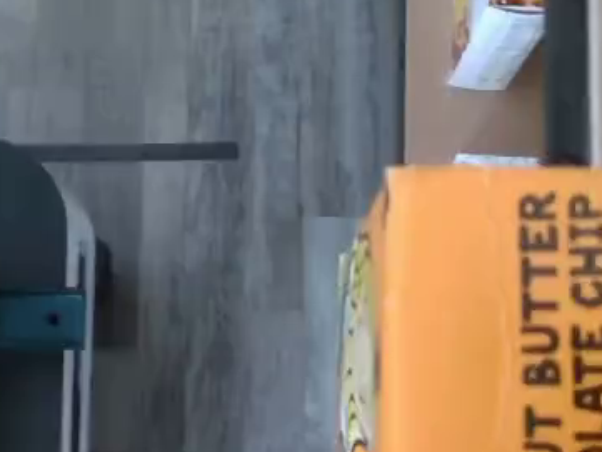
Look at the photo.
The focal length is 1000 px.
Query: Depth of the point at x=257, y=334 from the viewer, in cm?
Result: About 104.7 cm.
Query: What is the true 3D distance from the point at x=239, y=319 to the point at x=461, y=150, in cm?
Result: About 28.7 cm.
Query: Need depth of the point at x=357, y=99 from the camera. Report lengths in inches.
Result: About 43.2 in.
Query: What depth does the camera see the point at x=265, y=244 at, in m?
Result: About 1.066 m.
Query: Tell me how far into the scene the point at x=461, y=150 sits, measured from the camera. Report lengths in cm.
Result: About 100.9 cm.
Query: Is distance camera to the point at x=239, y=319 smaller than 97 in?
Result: Yes.
